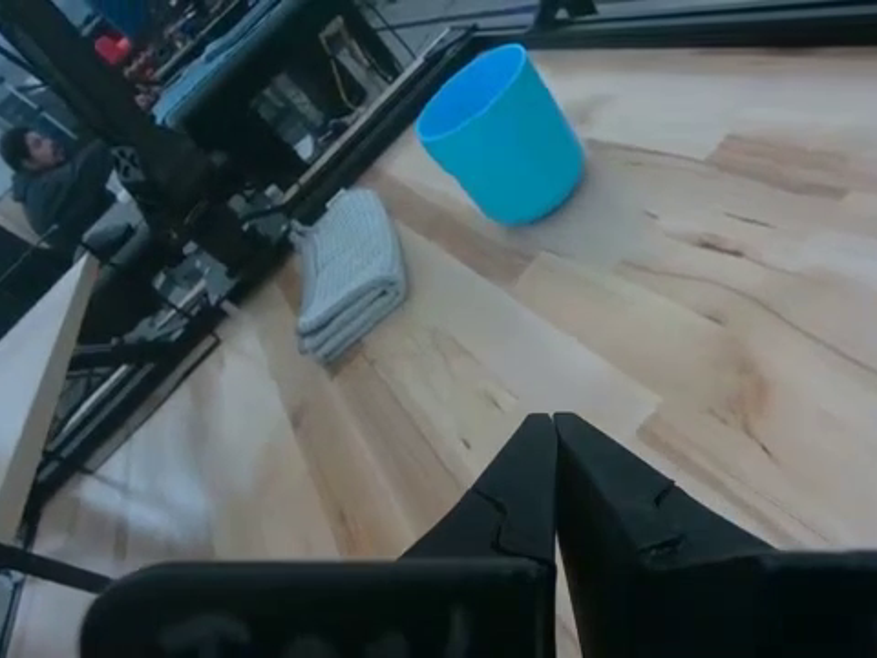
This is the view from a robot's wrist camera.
In the wrist camera image, does the grey cloth at column 353, row 262 need to be moved right or left to be at the blue mug? Right
Within the camera frame, is the grey cloth at column 353, row 262 situated up or down from the blue mug? Down
Would moving the gripper ahead by 16 centimetres carry its fingertips past the grey cloth at column 353, row 262? No
